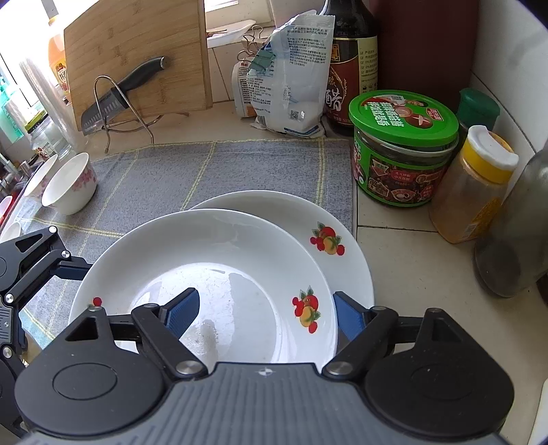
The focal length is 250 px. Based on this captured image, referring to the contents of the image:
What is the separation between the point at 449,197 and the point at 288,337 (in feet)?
0.570

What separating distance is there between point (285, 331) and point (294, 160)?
7.90 inches

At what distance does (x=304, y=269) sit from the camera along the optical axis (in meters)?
0.140

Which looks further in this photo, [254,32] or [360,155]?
[254,32]

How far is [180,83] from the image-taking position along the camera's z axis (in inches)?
11.15

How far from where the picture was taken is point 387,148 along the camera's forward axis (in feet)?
0.572

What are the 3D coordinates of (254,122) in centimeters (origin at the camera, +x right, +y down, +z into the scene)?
(-1.4, -16.5, 34.6)

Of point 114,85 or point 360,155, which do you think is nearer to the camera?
point 360,155

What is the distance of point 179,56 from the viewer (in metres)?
0.260

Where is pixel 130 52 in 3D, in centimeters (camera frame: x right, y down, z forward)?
(-20.4, -27.8, 27.3)

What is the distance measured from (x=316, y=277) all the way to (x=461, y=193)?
0.470 ft

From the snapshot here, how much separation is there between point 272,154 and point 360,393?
0.921 ft

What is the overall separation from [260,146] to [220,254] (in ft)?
0.605

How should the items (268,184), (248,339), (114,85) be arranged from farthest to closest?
(114,85)
(268,184)
(248,339)

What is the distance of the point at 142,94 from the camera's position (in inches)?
12.26

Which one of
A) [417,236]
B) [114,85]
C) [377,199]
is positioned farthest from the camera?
[114,85]

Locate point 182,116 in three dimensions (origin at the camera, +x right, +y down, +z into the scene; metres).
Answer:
(-0.149, -0.215, 0.408)

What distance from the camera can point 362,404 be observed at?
0.137 feet

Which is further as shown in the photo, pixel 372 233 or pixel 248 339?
pixel 372 233

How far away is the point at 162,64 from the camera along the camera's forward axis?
0.252 m

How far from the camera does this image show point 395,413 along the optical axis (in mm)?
36

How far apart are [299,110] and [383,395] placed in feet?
0.933

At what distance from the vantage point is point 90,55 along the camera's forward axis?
11.40 inches
